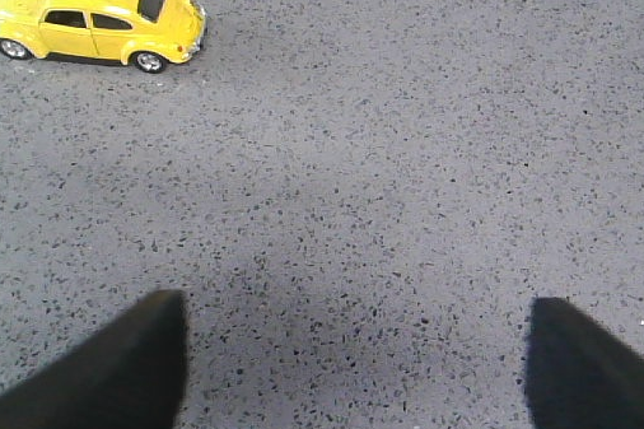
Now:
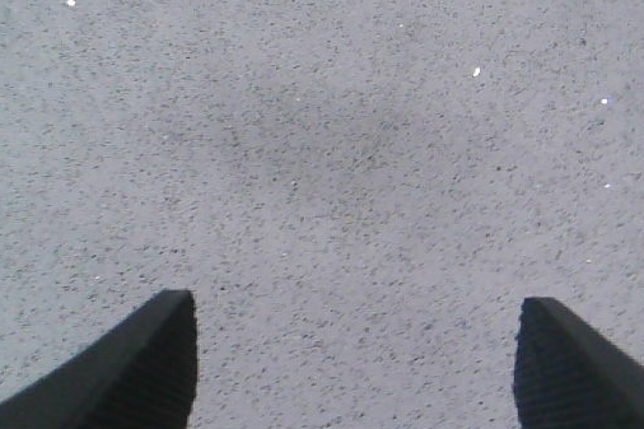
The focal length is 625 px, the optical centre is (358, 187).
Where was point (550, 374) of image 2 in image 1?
on the gripper
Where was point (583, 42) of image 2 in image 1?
out of view
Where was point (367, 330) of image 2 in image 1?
[294, 111]
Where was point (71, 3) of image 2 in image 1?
out of view
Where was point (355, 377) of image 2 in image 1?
[287, 157]
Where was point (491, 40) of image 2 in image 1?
out of view
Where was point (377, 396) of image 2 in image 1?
[316, 173]
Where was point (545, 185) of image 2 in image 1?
out of view
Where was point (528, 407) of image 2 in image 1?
on the gripper
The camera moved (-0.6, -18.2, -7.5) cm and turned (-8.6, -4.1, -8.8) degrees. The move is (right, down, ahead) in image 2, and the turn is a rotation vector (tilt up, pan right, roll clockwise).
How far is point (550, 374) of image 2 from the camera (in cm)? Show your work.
In image 1: it moves with the camera, so can't triangulate
Depth ≈ 10.1 cm
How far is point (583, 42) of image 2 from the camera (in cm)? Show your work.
In image 1: out of view, so can't triangulate
Depth ≈ 49.3 cm
